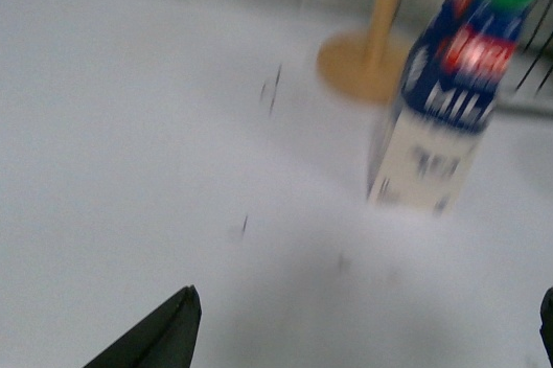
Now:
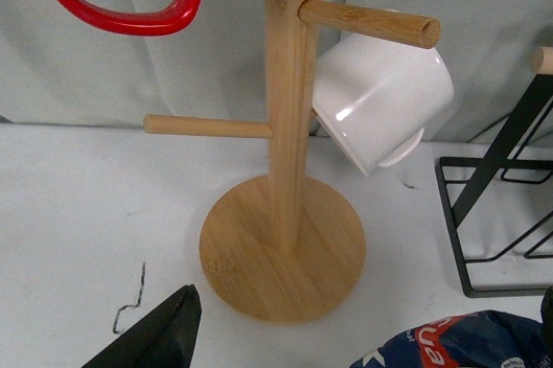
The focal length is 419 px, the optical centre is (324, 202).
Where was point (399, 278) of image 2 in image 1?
hidden
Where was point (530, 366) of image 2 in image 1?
moved
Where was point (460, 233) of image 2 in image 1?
hidden
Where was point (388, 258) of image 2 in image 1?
hidden
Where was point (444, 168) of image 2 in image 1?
hidden
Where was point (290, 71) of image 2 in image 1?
out of view
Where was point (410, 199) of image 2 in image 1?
hidden
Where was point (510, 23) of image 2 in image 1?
out of view
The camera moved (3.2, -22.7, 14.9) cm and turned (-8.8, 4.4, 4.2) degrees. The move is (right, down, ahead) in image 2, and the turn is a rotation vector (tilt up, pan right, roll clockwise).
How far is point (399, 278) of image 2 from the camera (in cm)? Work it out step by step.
In image 1: hidden, so can't triangulate
Depth by eye ≈ 32.8 cm
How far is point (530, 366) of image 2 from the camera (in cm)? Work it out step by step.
In image 1: it moved, so can't triangulate
Depth by eye ≈ 10.4 cm
